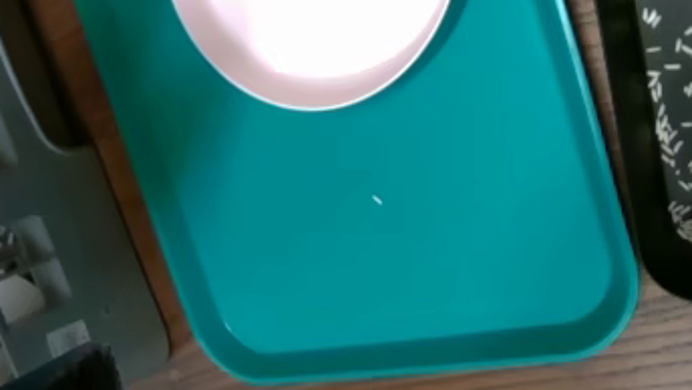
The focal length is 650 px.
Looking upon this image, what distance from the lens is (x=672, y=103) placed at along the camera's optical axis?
0.278 m

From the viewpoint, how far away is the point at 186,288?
468mm

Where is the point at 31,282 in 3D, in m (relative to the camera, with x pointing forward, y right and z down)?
(0.462, -0.203, 0.056)

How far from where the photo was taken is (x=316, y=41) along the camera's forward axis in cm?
36.3

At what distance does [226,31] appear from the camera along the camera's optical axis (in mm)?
388

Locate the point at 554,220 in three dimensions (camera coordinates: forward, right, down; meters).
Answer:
(0.325, 0.107, 0.013)

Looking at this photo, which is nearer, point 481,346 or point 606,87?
point 606,87

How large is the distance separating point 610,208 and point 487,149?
0.069m

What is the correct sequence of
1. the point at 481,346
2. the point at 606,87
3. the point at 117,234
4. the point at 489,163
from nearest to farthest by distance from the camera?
the point at 606,87 → the point at 489,163 → the point at 481,346 → the point at 117,234

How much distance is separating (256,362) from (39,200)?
18.3 centimetres

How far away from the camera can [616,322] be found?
1.022 feet

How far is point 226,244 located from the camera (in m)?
0.451

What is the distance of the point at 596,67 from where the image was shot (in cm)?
28.9

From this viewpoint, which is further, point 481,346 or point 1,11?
point 1,11

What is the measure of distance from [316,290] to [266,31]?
163 millimetres

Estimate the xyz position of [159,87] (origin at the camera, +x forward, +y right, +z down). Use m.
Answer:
(0.442, -0.120, -0.071)

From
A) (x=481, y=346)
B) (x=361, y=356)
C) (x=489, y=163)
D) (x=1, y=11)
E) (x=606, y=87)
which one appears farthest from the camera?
(x=1, y=11)

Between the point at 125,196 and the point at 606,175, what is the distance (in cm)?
34.4

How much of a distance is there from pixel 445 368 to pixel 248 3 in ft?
0.780

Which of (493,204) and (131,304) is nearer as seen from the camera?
(493,204)

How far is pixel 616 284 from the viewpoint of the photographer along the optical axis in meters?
0.315

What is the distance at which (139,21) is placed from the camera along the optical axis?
43.4cm

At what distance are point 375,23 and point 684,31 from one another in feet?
0.505
